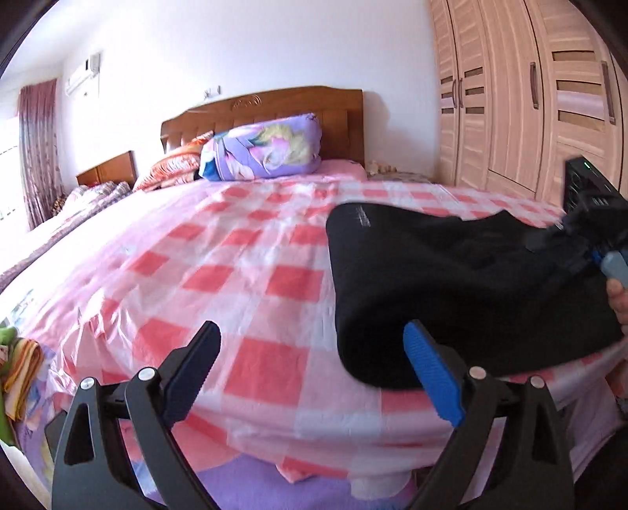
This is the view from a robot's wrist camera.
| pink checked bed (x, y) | <243, 251> |
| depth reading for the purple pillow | 45 inches |
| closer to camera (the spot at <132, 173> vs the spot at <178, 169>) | the spot at <178, 169> |
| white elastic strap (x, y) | not in the image |
